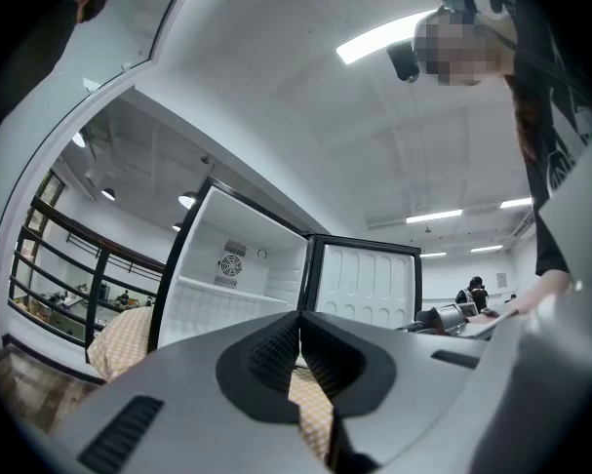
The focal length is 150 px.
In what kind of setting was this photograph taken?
It was taken in a bright indoor workspace with white walls and ceiling lights.
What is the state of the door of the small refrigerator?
Wide open
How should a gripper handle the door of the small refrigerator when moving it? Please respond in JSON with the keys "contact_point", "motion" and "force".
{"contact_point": "outer edge of the door, away from the hinge", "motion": "slow arc about the hinge", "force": "gentle"}
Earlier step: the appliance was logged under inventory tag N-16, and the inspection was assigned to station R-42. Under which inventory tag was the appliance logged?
N-16
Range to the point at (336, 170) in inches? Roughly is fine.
118 inches.
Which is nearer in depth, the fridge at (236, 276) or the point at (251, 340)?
The point at (251, 340).
